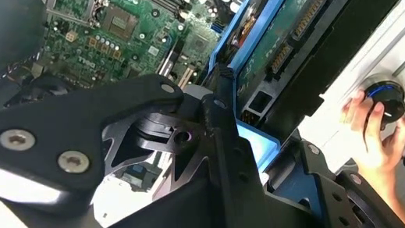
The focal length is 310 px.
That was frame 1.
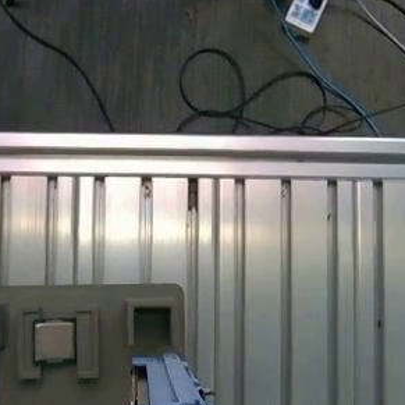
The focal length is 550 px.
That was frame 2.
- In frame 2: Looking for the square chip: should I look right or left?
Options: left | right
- left
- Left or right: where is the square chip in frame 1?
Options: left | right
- left
